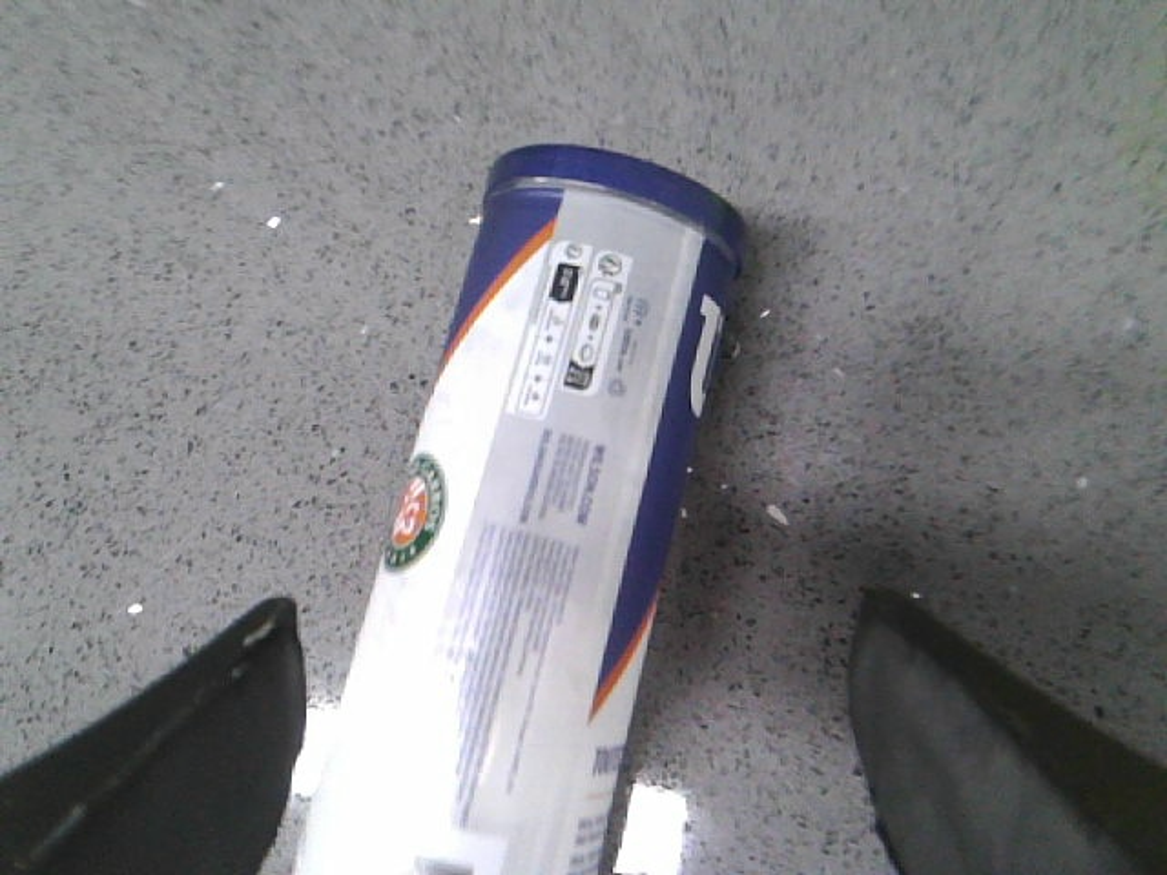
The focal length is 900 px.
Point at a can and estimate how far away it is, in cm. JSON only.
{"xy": [500, 655], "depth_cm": 20.7}
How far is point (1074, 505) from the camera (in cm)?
26.0
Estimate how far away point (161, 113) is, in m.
0.342
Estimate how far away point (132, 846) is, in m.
0.071
